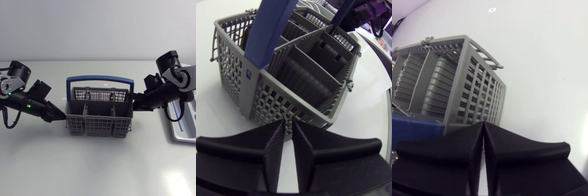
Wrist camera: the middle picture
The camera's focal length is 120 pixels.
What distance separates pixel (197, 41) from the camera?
20.1 cm
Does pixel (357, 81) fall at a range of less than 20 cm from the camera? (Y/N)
N
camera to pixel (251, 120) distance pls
17.8 cm
